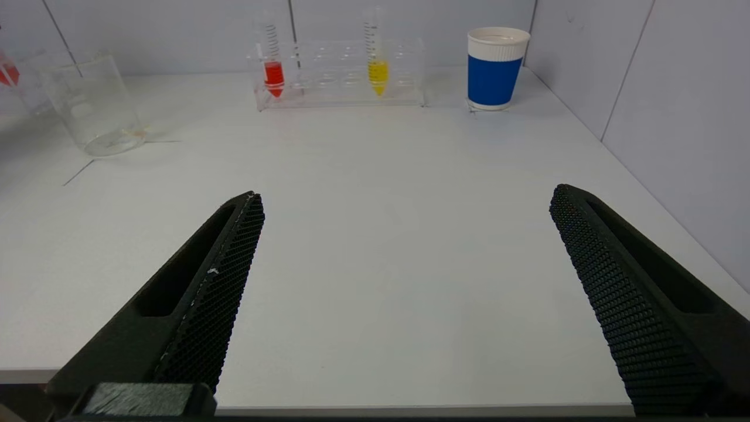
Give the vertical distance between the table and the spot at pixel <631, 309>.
It's 14.9cm up.

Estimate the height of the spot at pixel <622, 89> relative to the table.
Its height is 6.4cm.

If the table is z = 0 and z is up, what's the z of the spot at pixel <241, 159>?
Its height is 0.0cm.

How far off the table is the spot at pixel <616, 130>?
It's 2.4cm up.

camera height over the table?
The camera is at 21.9cm.

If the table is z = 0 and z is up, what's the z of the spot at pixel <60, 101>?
Its height is 6.9cm.

